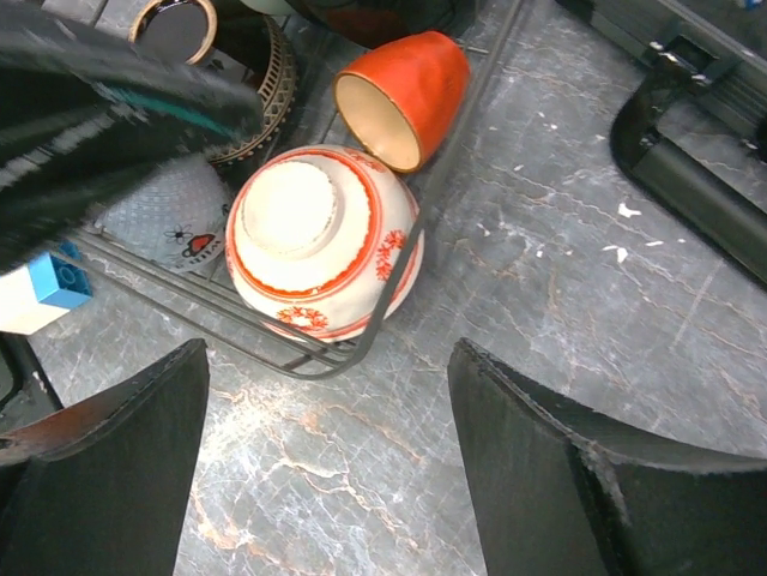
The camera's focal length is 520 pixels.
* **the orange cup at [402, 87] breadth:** 7.0 centimetres
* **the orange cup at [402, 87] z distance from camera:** 25.2 centimetres
